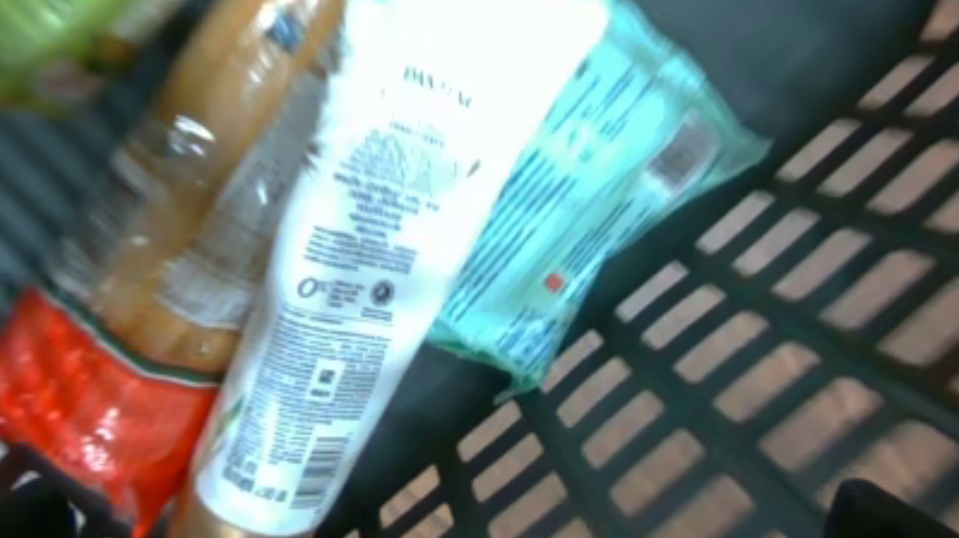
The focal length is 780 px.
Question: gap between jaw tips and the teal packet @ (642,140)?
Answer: approx. 191 millimeters

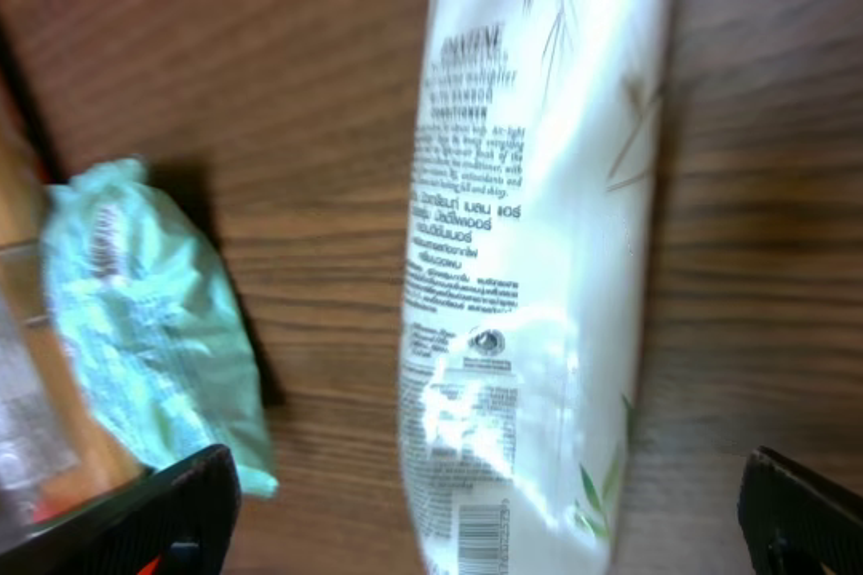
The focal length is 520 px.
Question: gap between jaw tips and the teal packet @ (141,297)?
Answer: approx. 151 millimeters

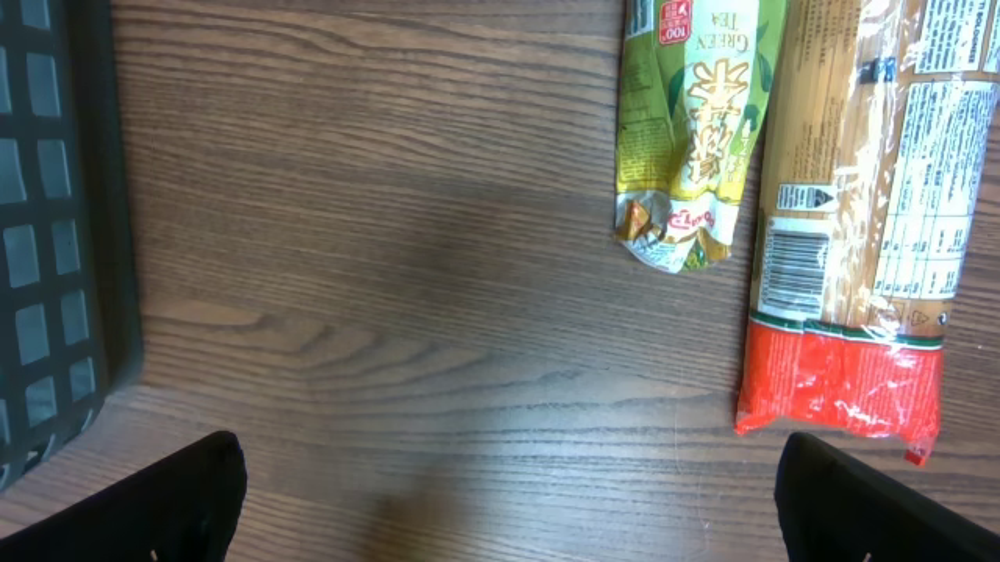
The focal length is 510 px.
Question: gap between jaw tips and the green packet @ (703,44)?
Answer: approx. 169 millimeters

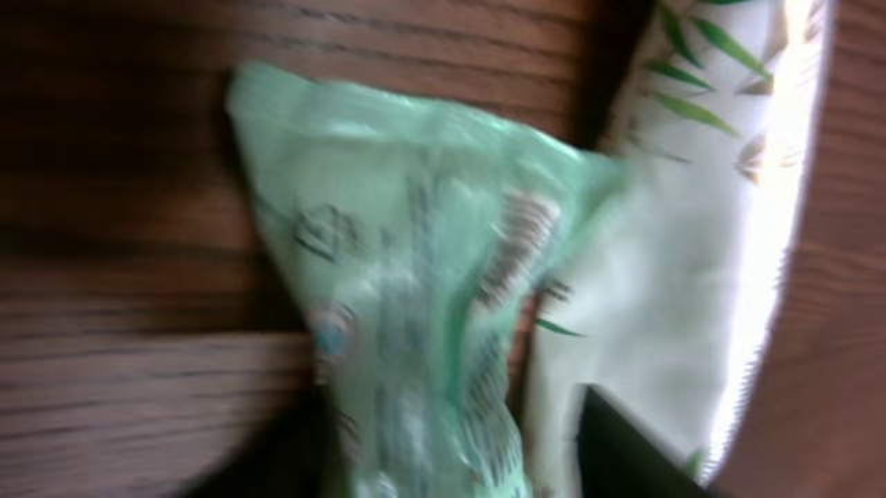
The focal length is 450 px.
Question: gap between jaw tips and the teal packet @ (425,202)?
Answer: approx. 44 millimeters

